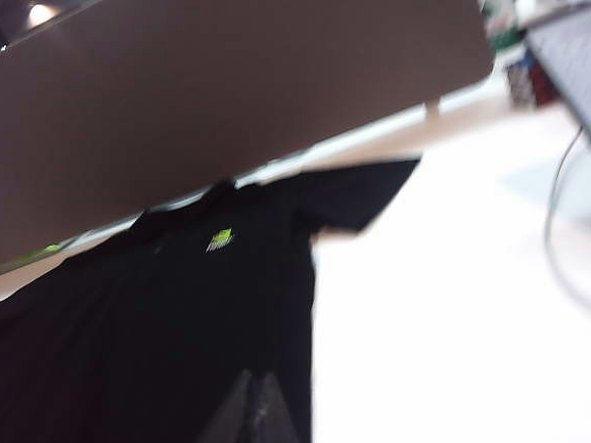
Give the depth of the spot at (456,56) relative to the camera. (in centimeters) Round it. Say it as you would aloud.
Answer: Sixty-seven centimetres
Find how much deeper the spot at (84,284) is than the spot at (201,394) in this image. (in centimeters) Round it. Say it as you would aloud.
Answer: Thirty-one centimetres
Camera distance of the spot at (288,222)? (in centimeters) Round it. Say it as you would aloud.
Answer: Fifty-nine centimetres
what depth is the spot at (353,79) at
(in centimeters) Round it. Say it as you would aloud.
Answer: Sixty-nine centimetres
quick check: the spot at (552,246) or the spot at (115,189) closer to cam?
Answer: The spot at (552,246)
